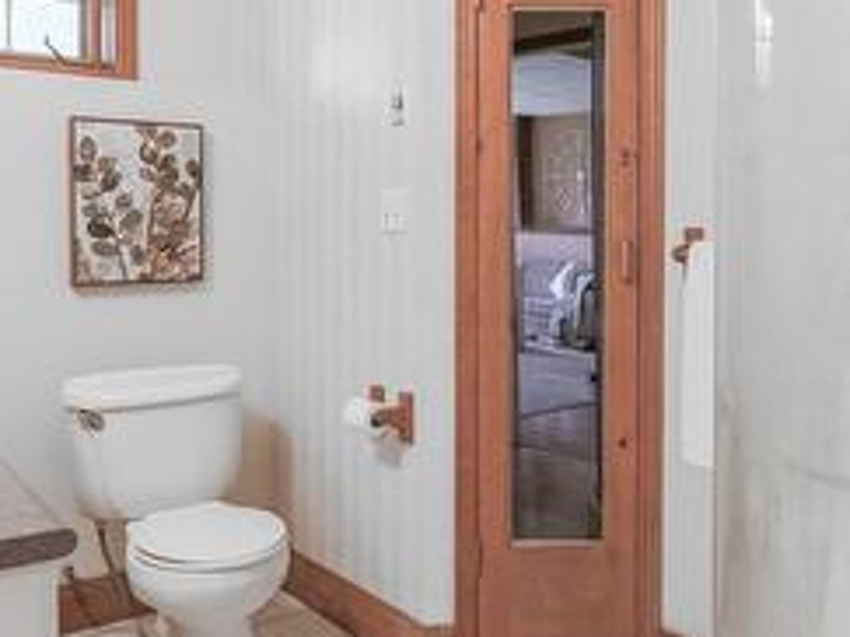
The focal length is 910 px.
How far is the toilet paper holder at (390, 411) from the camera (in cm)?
232.2
